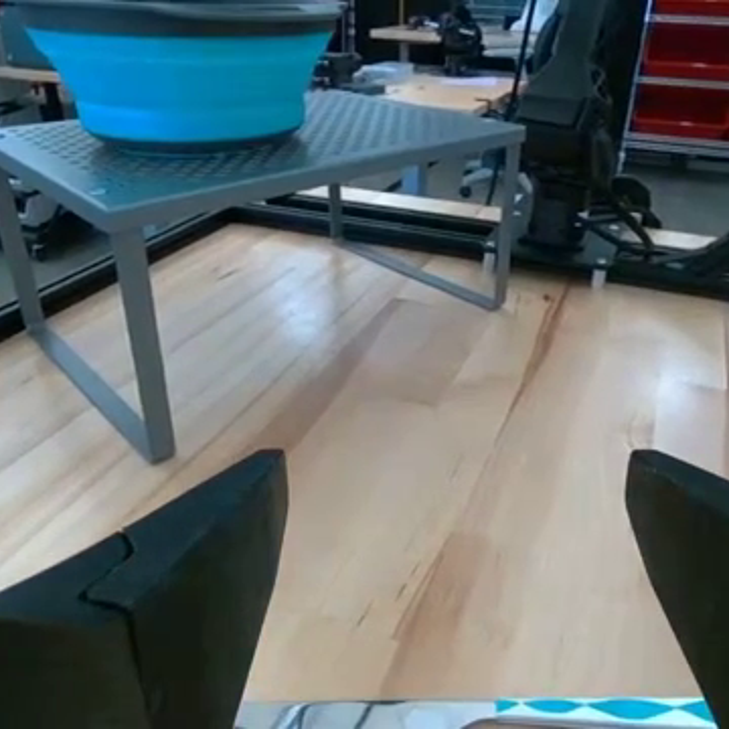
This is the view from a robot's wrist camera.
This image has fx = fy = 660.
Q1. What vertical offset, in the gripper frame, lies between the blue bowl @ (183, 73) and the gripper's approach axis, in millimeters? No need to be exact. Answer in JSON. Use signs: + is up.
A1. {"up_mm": 85}

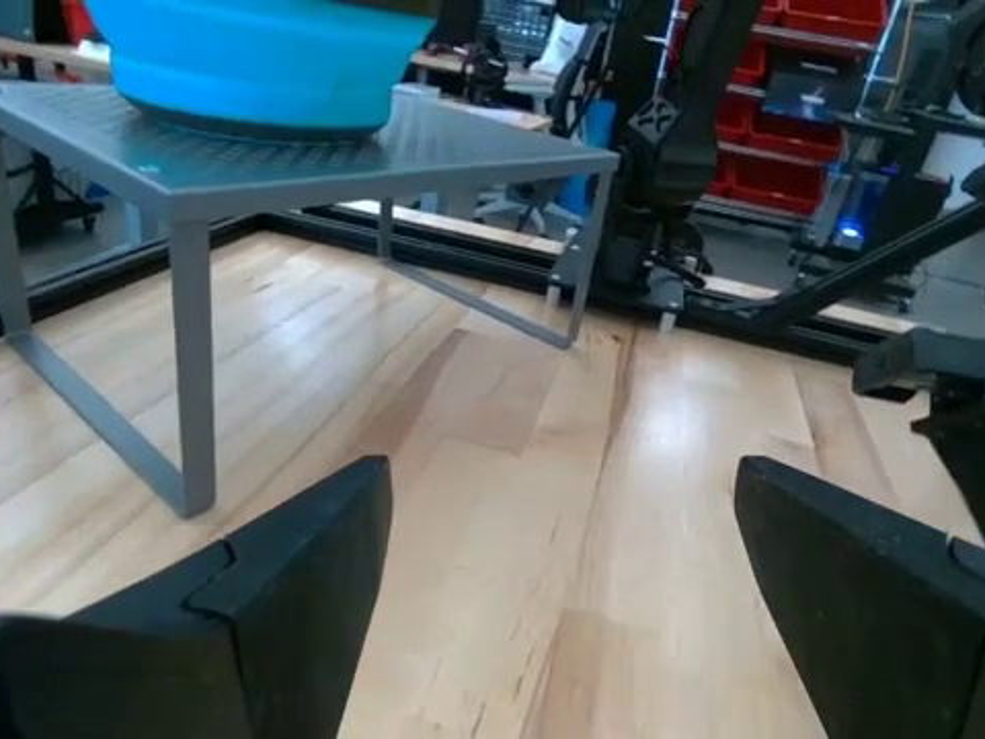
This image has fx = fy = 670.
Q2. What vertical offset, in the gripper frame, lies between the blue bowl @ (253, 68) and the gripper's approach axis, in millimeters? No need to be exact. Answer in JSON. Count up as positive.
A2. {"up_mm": 83}

